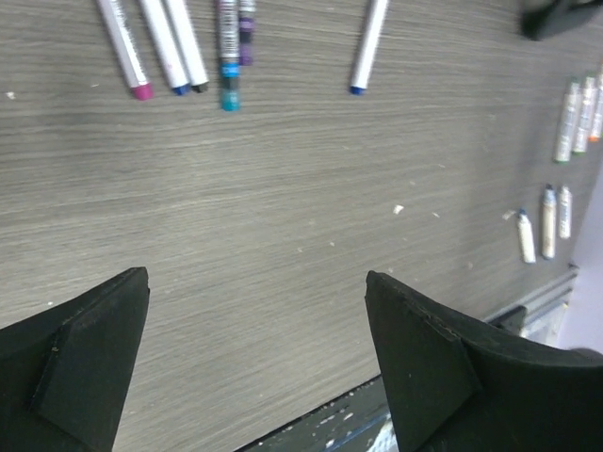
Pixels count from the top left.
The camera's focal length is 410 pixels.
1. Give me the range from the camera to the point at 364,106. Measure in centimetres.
31.6
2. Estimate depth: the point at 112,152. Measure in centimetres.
20.6
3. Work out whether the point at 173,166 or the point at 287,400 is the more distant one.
point at 287,400
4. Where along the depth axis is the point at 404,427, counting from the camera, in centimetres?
11.2
